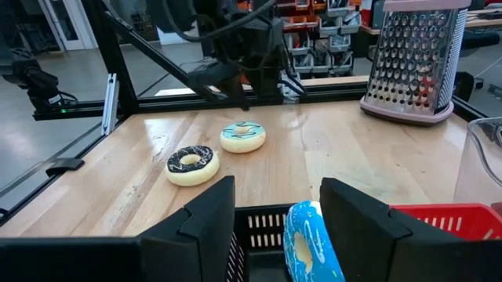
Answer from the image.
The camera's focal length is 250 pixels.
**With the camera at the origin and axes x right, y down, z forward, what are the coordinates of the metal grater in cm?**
(27.8, -12.3, 43.1)

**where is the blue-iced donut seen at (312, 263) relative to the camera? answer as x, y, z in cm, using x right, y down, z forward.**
(4.7, 9.4, 19.4)

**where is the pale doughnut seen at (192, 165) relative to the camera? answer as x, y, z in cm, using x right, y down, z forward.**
(-8.8, 3.5, 37.7)

